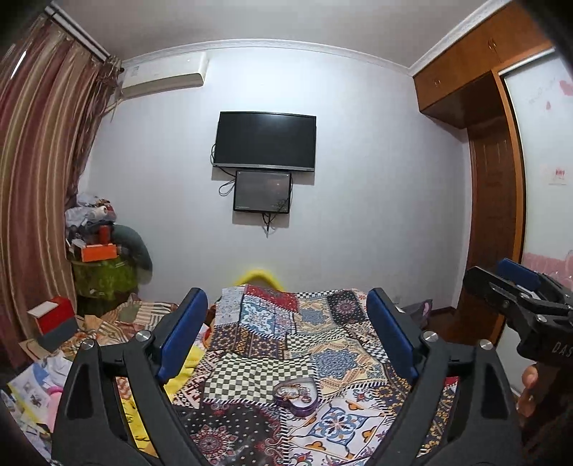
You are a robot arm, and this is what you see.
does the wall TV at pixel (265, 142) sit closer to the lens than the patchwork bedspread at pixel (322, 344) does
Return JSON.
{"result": false}
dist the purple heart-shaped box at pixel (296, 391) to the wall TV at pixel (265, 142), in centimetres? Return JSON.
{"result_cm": 148.0}
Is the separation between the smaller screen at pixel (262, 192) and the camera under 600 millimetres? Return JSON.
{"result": false}
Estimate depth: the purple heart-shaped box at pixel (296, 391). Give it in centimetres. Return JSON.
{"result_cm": 38.7}
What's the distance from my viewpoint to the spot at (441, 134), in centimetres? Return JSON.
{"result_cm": 166.3}
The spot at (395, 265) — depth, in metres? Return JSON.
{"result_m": 1.723}
